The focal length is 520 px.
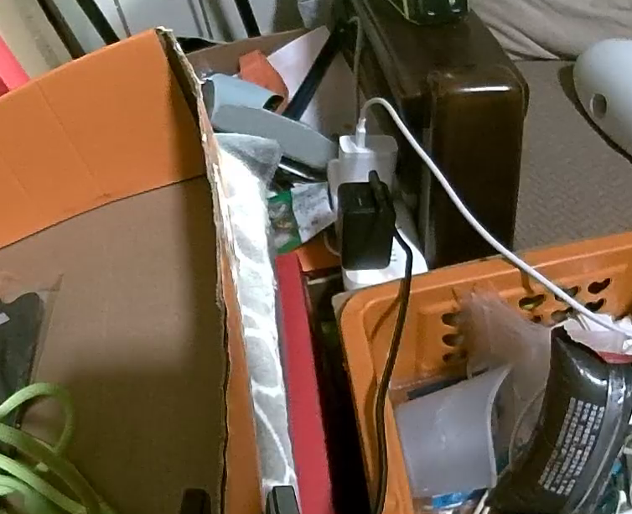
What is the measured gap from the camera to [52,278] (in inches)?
10.43

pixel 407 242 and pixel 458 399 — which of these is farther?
pixel 407 242

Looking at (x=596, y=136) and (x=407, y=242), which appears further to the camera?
(x=596, y=136)

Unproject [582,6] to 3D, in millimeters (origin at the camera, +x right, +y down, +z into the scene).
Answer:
(389, -378, 610)

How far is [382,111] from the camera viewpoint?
16.86 inches

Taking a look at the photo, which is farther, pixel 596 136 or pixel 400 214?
pixel 596 136

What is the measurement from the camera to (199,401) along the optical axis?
7.79 inches

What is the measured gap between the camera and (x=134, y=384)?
8.22 inches

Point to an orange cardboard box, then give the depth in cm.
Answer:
(48, 150), 26.2 cm

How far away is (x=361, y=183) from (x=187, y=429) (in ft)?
0.951

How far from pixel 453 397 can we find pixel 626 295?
0.165 meters

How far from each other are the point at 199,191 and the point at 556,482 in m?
0.244

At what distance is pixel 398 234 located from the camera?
17.16 inches

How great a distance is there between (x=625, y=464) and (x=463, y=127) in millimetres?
246

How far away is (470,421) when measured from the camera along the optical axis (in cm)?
24.8

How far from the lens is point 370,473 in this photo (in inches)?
9.29

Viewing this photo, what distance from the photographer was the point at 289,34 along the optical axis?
71.9 centimetres

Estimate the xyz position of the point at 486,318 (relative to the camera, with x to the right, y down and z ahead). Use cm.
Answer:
(10.0, 3.2, 28.9)
